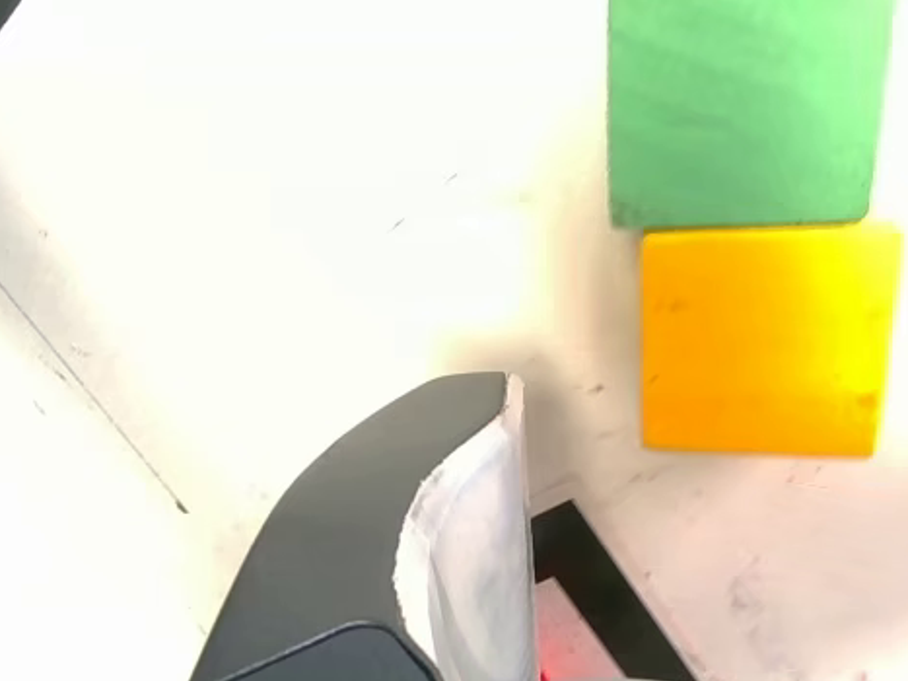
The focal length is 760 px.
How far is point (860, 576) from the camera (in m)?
0.183
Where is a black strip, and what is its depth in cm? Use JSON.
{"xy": [568, 553], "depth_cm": 20.2}
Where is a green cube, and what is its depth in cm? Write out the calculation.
Pixel: (745, 86)
Endpoints: (609, 107), (881, 107)
Span in pixels = 881 - 609 = 272 px
True span ~ 3.9 cm
Depth = focal length * true span / span in pixels = 760 * 3.9 / 272 = 10.9 cm
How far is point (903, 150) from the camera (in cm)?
14.3
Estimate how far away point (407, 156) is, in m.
0.168
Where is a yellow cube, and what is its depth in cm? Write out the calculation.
Pixel: (767, 320)
Endpoints: (644, 339), (889, 339)
Span in pixels = 889 - 644 = 245 px
True span ~ 3.9 cm
Depth = focal length * true span / span in pixels = 760 * 3.9 / 245 = 12.1 cm
